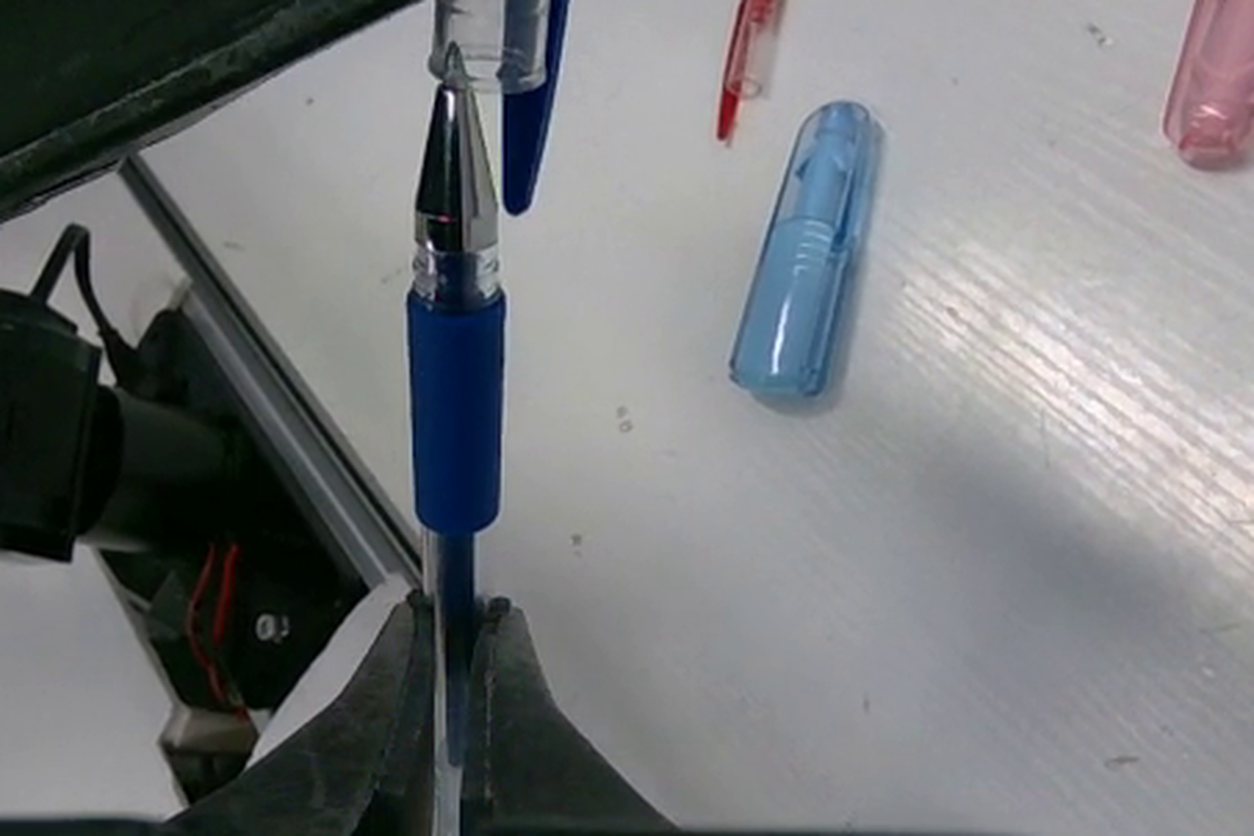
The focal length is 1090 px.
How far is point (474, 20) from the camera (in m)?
0.096
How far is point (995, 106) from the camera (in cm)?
28.1
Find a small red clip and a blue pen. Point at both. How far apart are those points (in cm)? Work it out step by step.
Small red clip: at (751, 37), depth ≈ 33.3 cm
Blue pen: at (784, 355), depth ≈ 29.2 cm
Difference across the image ≈ 10.3 cm
Depth difference = 33.3 - 29.2 = 4.1 cm
Total distance = sqrt(difference across the image^2 + depth difference^2) = sqrt(10.3^2 + 4.1^2) = 11.1 cm
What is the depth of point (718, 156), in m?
0.334
